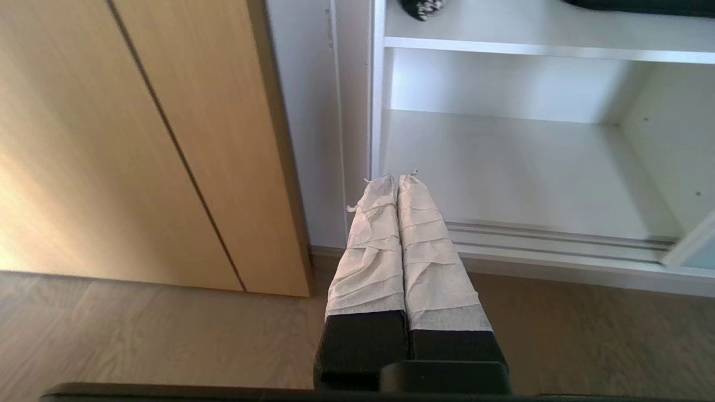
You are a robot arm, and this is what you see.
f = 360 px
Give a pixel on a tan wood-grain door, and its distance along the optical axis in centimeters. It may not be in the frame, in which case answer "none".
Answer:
[139, 140], 52.5 centimeters
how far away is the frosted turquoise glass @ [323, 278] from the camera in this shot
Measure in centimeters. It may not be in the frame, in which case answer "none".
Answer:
none
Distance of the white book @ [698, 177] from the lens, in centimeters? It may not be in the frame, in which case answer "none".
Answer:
none
